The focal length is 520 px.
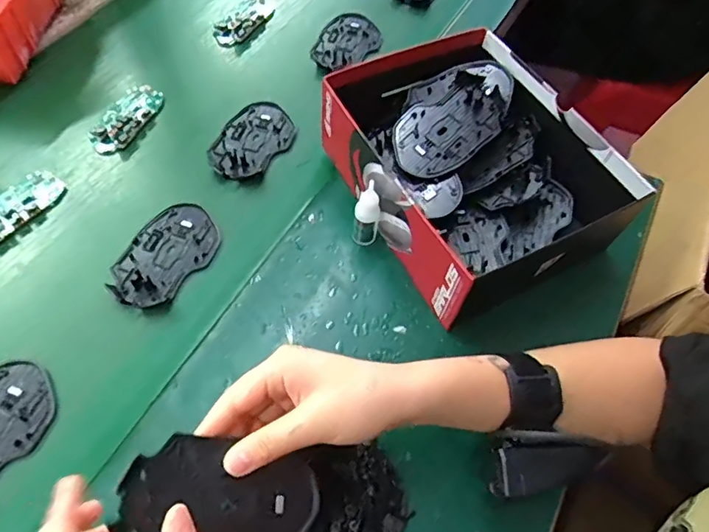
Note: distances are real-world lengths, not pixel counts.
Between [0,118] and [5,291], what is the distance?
0.249 m

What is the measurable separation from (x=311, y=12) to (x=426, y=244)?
0.440 m

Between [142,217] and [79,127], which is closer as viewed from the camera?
[142,217]

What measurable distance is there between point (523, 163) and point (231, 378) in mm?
328

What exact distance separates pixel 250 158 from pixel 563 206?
12.27 inches

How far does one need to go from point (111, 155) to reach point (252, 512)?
0.402 meters

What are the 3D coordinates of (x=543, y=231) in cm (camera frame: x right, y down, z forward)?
(17.2, -3.2, 47.4)

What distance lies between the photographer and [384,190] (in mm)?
442

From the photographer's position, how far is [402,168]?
1.621 feet

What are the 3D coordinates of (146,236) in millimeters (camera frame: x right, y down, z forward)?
(-194, -27, 486)

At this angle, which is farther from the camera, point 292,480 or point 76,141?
point 76,141

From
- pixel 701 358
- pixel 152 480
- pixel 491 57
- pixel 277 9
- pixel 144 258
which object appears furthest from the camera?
pixel 277 9

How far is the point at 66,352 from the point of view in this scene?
0.435 metres

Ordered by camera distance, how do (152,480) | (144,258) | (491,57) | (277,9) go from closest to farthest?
(152,480) < (144,258) < (491,57) < (277,9)

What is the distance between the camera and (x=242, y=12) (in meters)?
0.673

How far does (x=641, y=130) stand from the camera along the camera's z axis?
1295mm

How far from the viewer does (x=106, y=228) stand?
1.612ft

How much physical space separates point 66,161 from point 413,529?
48.2cm

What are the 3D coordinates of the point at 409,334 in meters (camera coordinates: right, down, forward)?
(0.047, 0.059, 0.444)

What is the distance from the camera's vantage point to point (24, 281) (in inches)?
18.29

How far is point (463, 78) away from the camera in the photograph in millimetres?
505

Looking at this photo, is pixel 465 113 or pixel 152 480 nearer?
pixel 152 480

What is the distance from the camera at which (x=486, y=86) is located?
504mm
